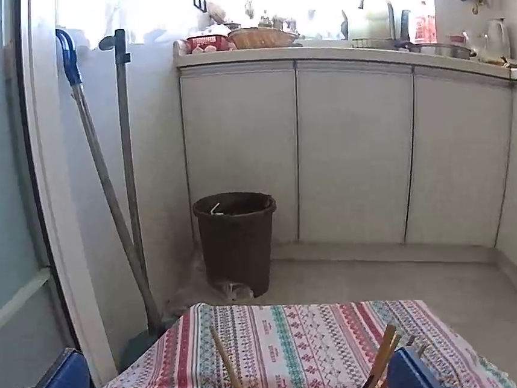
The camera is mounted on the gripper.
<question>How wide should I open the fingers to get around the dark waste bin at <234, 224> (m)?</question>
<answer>0.213</answer>
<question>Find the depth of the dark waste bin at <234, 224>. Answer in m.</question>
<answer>1.064</answer>
